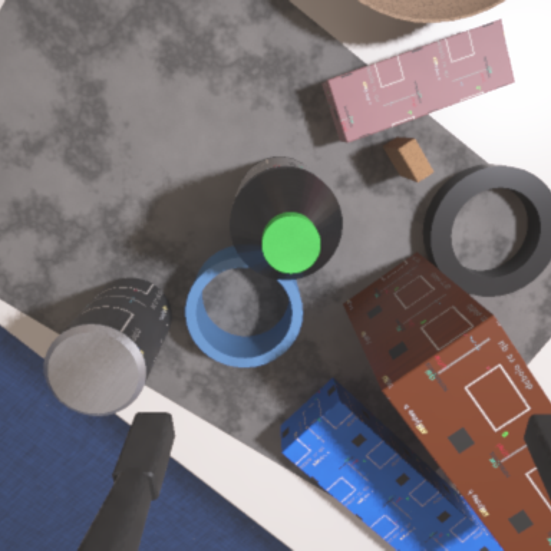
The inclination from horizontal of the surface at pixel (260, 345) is 90°.
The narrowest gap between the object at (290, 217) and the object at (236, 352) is 0.3 inches.
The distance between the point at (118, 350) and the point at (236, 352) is 4.6 inches.
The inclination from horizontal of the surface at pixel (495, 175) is 1°.
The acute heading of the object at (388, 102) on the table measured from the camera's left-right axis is 20°.
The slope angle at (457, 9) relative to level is 58°.
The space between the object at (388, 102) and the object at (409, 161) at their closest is 0.5 inches.
